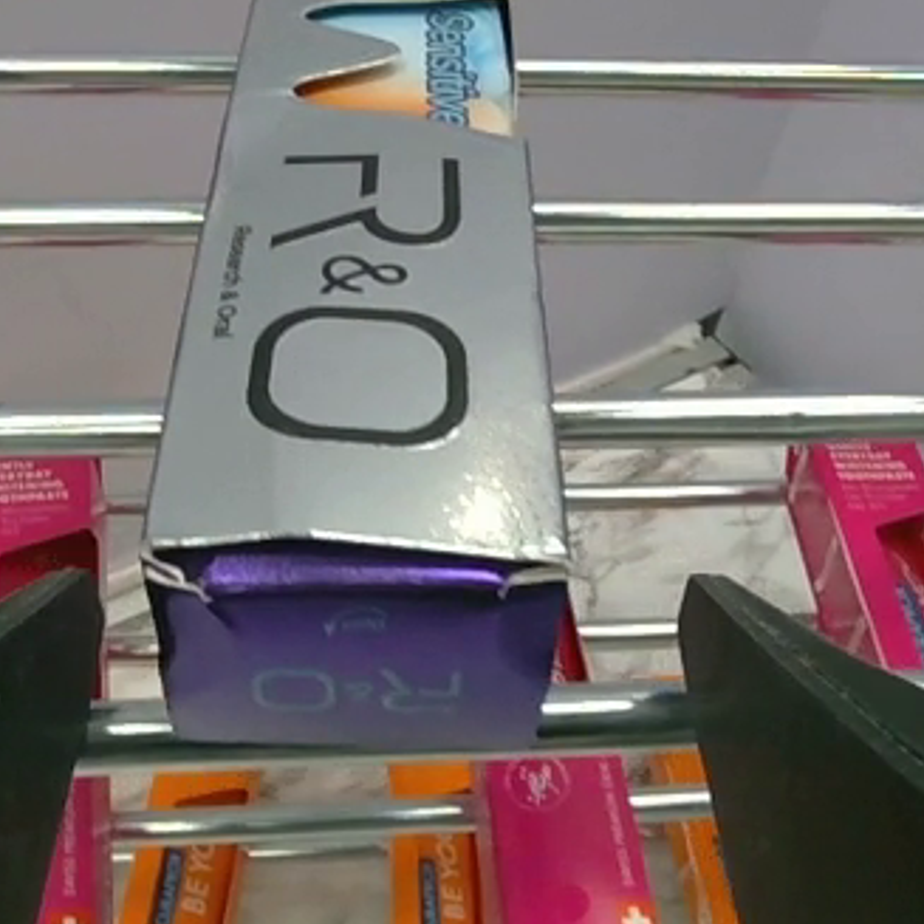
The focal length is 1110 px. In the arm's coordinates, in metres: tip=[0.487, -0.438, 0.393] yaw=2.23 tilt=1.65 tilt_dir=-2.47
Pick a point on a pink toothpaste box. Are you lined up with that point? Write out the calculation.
Pink toothpaste box: at (566, 885)
Going straight down, the gripper lands at: (378, 602)
Gap right in the picture: about 0.049 m
Gap up in the picture: about 0.021 m (as if seen from straight overhead; perspective puts the point's pixel below the landing spot)
Picture right, in the arm's axes = (cos(yaw), sin(yaw)) = (cos(2.23), sin(2.23)) = (-0.612, 0.790)
Picture up, in the arm's axes = (-sin(yaw), cos(yaw)) = (-0.790, -0.612)
Move = gap right * picture right + gap up * picture up = 0.049 * (-0.612, 0.790) + 0.021 * (-0.790, -0.612) = (-0.047, 0.026) m
Goal = tip + move = (0.487, -0.438) + (-0.047, 0.026) = (0.440, -0.412) m
Distance to move = sqrt((-0.047)^2 + 0.026^2) = 0.054 m
Lined up (within 0.02 m)? 0.054 >= 0.02, so no
